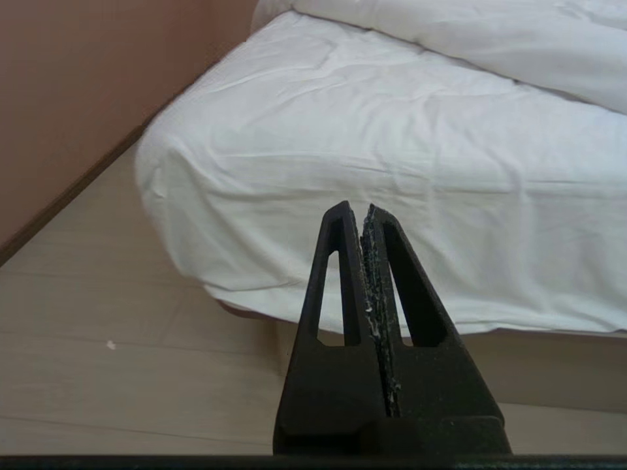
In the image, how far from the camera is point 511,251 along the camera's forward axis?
524 mm

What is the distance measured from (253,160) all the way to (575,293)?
1.496 ft

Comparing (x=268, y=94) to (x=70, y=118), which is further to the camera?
(x=70, y=118)

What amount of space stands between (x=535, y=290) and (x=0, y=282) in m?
1.286

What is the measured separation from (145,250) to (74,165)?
0.515 m

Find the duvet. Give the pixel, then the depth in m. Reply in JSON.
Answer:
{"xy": [532, 59], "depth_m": 0.601}

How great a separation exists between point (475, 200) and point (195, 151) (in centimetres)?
35.3

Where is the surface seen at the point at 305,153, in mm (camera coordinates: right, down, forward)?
(-9, -100, 522)

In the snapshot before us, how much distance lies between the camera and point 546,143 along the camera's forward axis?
1.591 feet

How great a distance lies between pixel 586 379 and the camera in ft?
2.400

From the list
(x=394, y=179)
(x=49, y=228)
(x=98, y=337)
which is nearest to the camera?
(x=394, y=179)

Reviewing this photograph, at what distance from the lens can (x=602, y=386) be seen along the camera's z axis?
738 millimetres

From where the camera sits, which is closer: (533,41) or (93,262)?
(533,41)

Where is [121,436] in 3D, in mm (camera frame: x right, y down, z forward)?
(-358, 376, 799)

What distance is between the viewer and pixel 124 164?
1.645 m

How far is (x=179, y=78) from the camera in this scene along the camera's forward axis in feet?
7.202

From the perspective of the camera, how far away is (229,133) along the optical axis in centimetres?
55.0

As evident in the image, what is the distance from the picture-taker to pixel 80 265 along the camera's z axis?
1.193 meters
